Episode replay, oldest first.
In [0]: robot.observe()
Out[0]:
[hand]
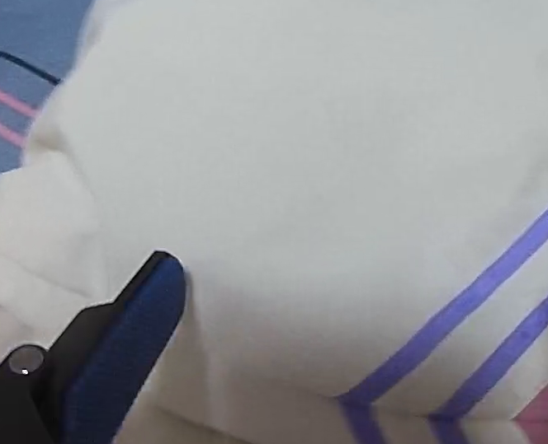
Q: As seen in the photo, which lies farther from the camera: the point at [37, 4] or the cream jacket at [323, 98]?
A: the point at [37, 4]
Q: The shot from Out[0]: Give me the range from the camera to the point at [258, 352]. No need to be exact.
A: 0.12 m
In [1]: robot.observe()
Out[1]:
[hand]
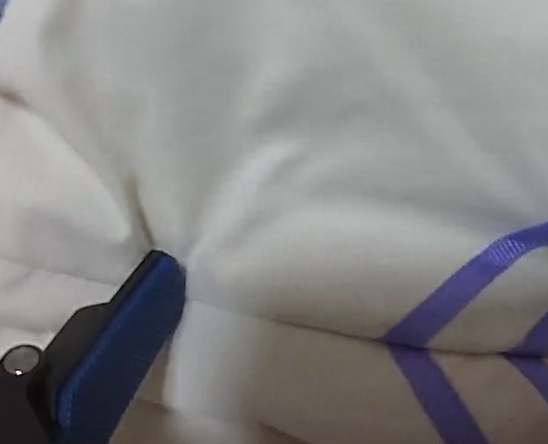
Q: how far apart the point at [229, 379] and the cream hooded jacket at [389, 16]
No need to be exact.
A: 0.07 m
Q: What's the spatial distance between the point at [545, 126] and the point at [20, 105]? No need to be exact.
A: 0.11 m
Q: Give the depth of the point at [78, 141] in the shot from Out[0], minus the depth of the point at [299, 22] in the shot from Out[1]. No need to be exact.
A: 0.06 m
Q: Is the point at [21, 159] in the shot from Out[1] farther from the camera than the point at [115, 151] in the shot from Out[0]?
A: nope
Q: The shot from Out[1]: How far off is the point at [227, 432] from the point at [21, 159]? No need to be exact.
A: 0.07 m
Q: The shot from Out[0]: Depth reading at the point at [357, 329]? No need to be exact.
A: 0.12 m
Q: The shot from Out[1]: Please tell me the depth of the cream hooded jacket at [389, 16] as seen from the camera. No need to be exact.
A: 0.08 m
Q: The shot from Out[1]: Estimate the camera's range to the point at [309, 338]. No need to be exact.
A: 0.09 m
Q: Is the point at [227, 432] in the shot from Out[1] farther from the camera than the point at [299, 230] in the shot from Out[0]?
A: nope
